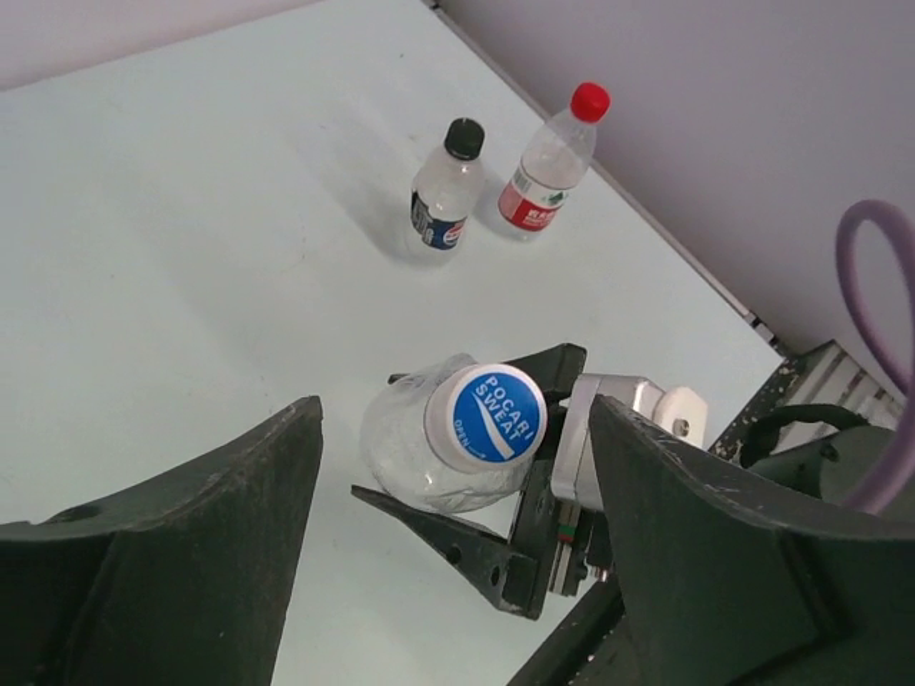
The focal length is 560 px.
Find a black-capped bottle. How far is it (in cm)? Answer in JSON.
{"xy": [436, 207], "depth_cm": 48.6}
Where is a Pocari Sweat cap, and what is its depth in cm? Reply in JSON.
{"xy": [486, 415], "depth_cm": 16.5}
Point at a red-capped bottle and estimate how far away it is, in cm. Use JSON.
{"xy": [542, 179], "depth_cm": 53.2}
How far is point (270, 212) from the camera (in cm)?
54.8
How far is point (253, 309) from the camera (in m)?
0.500
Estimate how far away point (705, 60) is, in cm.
59.4
